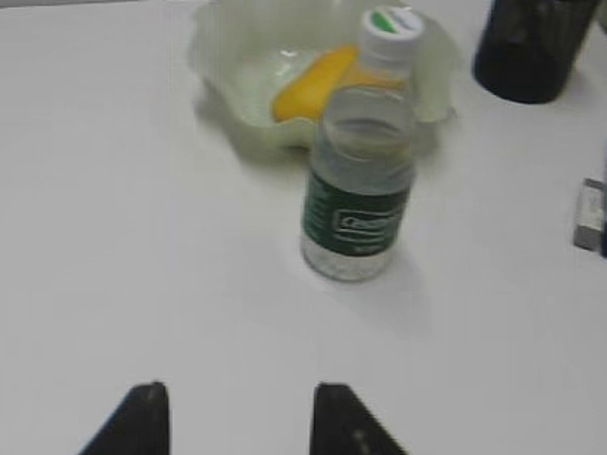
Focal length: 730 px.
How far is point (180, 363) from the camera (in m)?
0.417
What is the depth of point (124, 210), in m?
0.502
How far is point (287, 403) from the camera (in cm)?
40.4
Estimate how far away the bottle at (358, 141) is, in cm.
39.7
